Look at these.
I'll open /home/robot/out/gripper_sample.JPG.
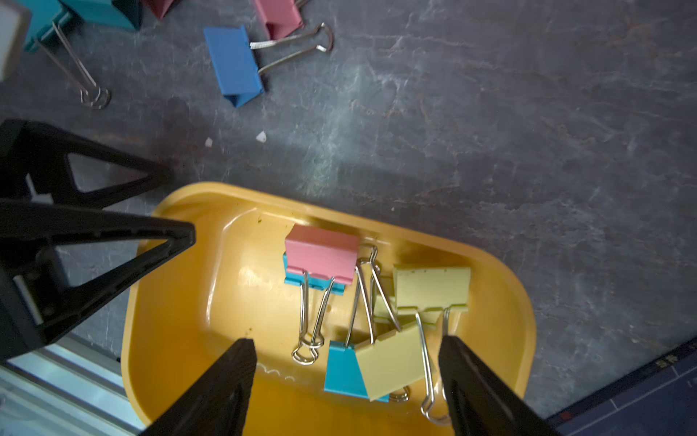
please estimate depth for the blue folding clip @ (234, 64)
7.6 in.
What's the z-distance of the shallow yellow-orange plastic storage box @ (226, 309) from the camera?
8.7 in.
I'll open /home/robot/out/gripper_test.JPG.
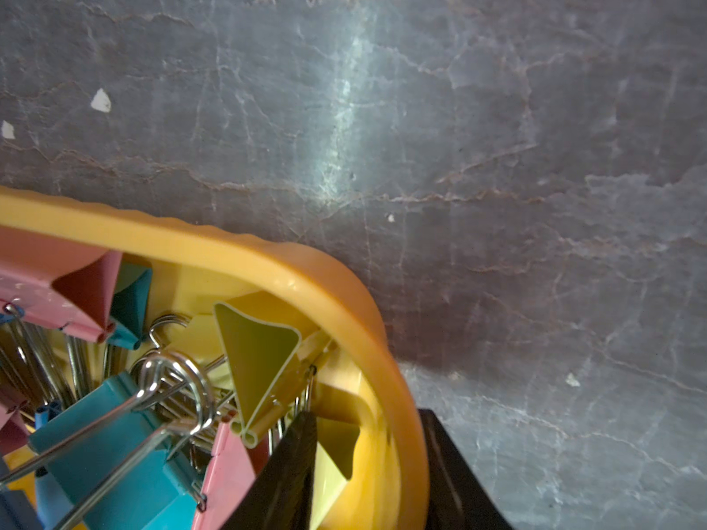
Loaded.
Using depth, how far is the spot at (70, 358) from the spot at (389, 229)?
6.1 in.
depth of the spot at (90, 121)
5.1 in.
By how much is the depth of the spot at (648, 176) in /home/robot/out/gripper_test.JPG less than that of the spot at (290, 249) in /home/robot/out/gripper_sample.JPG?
2.9 in.
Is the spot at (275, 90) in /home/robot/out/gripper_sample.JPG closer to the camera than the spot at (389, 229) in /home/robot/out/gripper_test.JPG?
No.
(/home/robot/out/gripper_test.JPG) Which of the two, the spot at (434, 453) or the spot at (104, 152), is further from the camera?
The spot at (104, 152).
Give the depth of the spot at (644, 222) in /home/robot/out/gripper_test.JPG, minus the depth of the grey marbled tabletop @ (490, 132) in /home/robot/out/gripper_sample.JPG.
-3.6 in.
